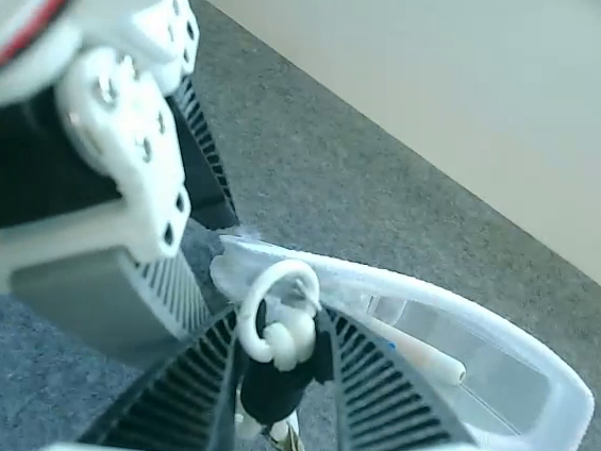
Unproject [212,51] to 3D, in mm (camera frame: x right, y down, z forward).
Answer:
(-93, -184, 509)

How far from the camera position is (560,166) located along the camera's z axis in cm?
46.4

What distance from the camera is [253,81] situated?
0.504 metres

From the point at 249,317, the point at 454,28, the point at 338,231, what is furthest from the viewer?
the point at 454,28

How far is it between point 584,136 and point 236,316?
1.439 ft

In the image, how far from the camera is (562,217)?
0.488 meters

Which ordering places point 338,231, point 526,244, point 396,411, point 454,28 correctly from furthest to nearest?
point 526,244
point 454,28
point 338,231
point 396,411

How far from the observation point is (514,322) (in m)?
0.411

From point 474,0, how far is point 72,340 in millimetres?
423

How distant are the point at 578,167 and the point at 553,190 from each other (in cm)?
3.3

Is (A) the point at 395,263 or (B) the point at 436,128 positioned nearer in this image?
(A) the point at 395,263

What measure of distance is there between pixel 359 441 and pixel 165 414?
0.034 m

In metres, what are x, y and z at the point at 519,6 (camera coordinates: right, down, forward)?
(0.193, -0.193, 0.417)

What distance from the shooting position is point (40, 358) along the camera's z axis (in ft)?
0.831

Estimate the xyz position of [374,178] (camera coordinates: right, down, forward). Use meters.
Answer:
(0.074, -0.047, 0.474)

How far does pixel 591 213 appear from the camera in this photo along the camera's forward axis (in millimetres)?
470

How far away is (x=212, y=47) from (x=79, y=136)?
47.9 cm

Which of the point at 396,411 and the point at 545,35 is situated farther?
the point at 545,35

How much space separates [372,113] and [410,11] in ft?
0.374

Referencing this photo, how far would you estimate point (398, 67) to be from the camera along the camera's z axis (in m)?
0.499

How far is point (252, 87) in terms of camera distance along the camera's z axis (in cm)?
49.6

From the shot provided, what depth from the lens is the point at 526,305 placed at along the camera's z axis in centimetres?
43.2

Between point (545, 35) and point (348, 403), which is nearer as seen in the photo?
point (348, 403)
